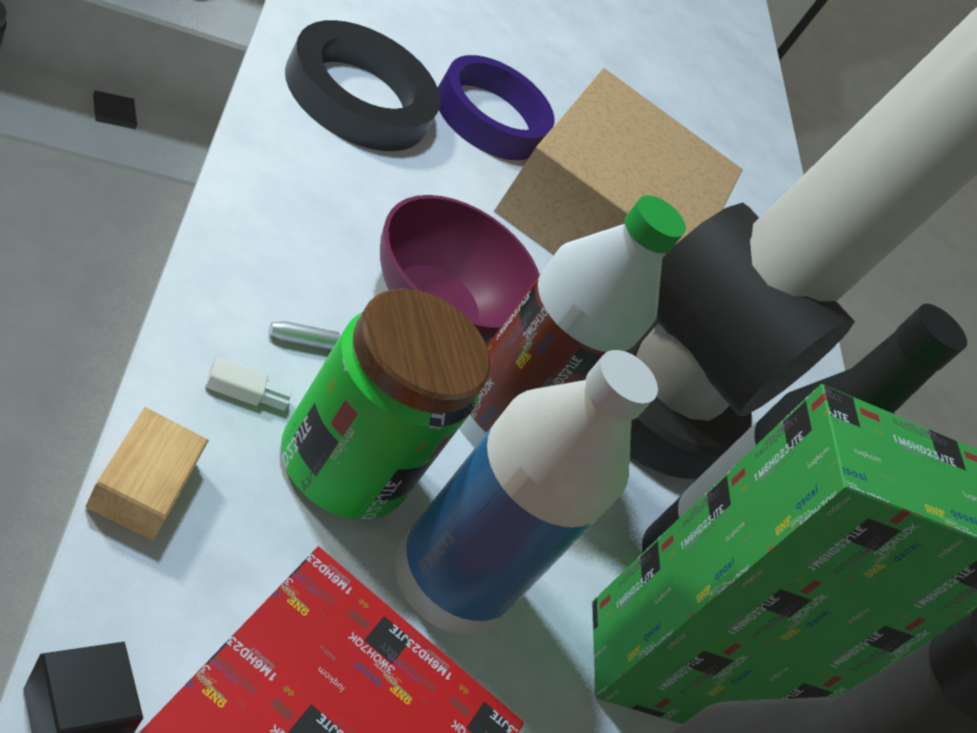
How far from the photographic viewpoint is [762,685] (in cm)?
64.3

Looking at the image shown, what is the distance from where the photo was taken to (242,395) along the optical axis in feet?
2.188

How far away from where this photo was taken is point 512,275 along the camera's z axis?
813 mm

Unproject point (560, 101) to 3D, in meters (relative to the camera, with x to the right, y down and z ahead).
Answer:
(0.062, -0.227, 1.047)

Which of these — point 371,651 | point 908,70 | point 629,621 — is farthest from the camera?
point 908,70

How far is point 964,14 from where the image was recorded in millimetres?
4335

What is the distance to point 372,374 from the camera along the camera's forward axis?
58.6 cm

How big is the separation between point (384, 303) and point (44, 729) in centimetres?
24.7

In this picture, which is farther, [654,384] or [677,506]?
[677,506]

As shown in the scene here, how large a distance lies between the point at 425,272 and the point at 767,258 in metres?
0.224

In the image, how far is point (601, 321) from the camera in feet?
2.143

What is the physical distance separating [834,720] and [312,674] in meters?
0.263

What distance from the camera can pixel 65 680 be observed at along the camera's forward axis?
0.491 metres

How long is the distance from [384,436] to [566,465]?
9.9 centimetres

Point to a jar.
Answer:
[384,404]

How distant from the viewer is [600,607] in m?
0.688

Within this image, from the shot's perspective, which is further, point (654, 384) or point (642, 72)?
point (642, 72)

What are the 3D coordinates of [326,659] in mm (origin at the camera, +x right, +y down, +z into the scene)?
(-76, 137, 571)
